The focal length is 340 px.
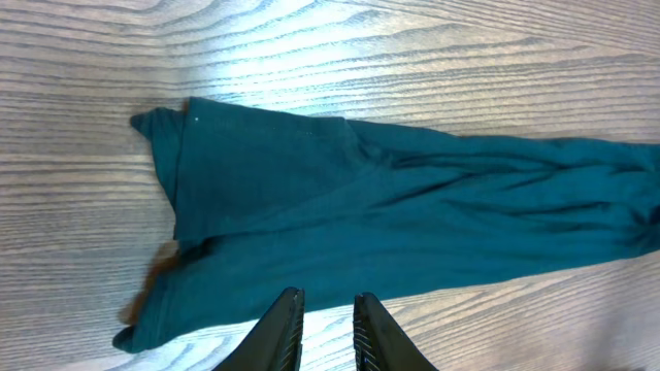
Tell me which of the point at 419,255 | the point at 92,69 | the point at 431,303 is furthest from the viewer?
the point at 431,303

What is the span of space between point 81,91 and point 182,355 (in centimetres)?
22.1

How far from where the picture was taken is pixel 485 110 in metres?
0.337

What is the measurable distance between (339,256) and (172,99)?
18.9 centimetres

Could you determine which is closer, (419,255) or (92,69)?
(92,69)

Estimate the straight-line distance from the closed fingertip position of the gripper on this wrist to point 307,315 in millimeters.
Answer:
241

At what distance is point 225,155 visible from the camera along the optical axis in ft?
0.800

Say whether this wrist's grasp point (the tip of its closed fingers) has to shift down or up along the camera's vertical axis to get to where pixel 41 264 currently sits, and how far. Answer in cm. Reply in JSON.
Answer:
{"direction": "down", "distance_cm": 2.2}

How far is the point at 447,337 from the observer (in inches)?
15.30

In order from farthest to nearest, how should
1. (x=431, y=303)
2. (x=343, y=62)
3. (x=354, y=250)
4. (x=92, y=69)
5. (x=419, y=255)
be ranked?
1. (x=431, y=303)
2. (x=419, y=255)
3. (x=354, y=250)
4. (x=343, y=62)
5. (x=92, y=69)

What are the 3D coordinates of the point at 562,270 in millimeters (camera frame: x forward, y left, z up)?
(435, -303, -110)

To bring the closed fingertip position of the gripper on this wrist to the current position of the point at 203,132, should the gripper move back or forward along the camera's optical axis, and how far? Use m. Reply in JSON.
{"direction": "forward", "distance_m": 0.136}

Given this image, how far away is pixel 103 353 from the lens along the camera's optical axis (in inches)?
10.33

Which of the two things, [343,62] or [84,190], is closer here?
[84,190]

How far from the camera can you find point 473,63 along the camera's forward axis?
320mm

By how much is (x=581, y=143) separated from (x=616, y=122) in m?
0.081

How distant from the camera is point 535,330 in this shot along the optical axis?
0.442 metres

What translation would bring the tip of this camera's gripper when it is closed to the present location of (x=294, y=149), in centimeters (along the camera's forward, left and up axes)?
(16.8, 2.8, 6.2)

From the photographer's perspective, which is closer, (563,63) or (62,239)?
(62,239)

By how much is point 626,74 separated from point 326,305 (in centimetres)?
44.0

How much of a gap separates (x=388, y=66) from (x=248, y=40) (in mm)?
119

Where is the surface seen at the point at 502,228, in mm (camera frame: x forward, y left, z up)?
(362, -186, -45)

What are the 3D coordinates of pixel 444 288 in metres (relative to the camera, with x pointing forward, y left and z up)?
(0.361, -0.123, -0.110)

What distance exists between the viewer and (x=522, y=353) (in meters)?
0.444

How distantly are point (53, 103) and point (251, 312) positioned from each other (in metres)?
0.213

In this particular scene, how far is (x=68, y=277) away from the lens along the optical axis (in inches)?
9.55

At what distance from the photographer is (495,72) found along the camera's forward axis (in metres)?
0.331
